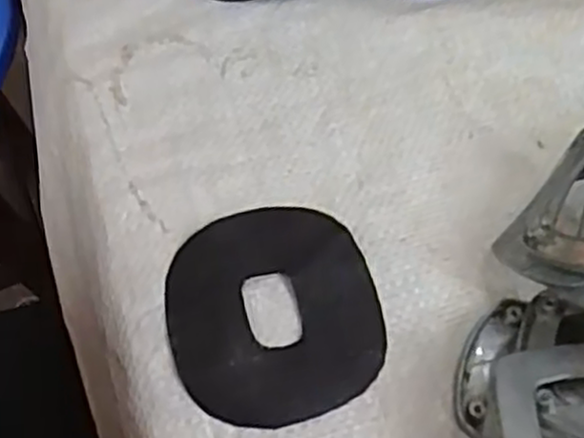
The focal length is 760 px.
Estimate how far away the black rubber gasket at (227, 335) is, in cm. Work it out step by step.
Endpoints: (164, 320), (385, 322)
Real span ≈ 8.2 cm
Span in pixels = √((385 - 164)² + (322 - 320)²) = 221 px
Depth = focal length × real span / span in pixels = 760 × 8.2 / 221 = 28.2 cm
